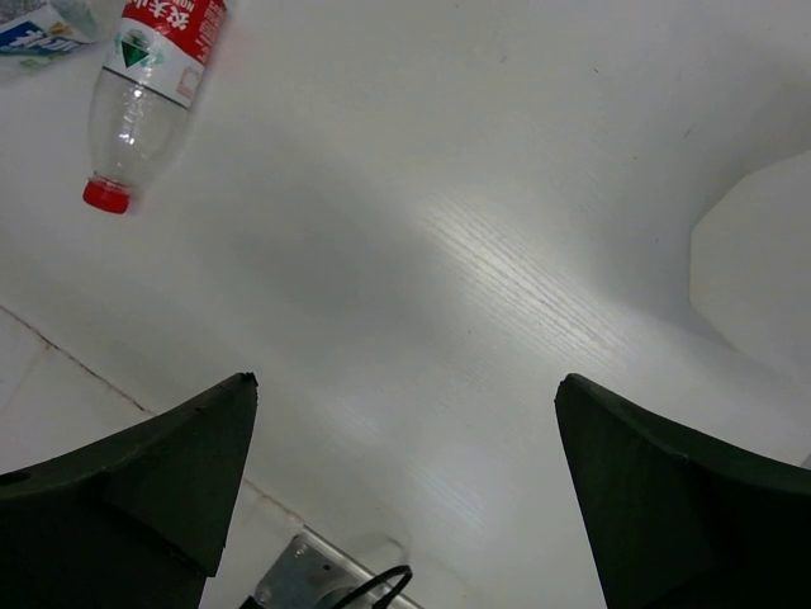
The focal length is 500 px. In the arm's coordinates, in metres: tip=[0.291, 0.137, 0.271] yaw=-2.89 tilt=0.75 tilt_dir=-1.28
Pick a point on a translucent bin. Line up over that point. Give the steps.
Translucent bin: pixel (754, 260)
Spot straight below the gripper: (422, 299)
Gap right in the picture ≈ 0.281 m
Gap up in the picture ≈ 0.032 m
Picture right, in the arm's axes = (cos(yaw), sin(yaw)) = (cos(-2.89), sin(-2.89)) = (-0.969, -0.249)
Picture up, in the arm's axes = (-sin(yaw), cos(yaw)) = (0.249, -0.969)
Move = gap right * picture right + gap up * picture up = 0.281 * (-0.969, -0.249) + 0.032 * (0.249, -0.969) = (-0.264, -0.101) m
Goal = tip + move = (0.291, 0.137) + (-0.264, -0.101) = (0.027, 0.036) m
Distance to move = sqrt((-0.264)^2 + (-0.101)^2) = 0.283 m
Lined up already (within 0.02 m)? 0.283 >= 0.02, so no
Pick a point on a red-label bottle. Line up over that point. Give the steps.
Red-label bottle: pixel (146, 76)
Spot straight below the gripper: (422, 299)
Gap right in the picture ≈ -0.199 m
Gap up in the picture ≈ 0.170 m
Picture right, in the arm's axes = (cos(yaw), sin(yaw)) = (cos(-2.89), sin(-2.89)) = (-0.969, -0.249)
Picture up, in the arm's axes = (-sin(yaw), cos(yaw)) = (0.249, -0.969)
Move = gap right * picture right + gap up * picture up = -0.199 * (-0.969, -0.249) + 0.170 * (0.249, -0.969) = (0.235, -0.115) m
Goal = tip + move = (0.291, 0.137) + (0.235, -0.115) = (0.526, 0.022) m
Distance to move = sqrt(0.235^2 + (-0.115)^2) = 0.262 m
Lined up already (within 0.02 m)? 0.262 >= 0.02, so no
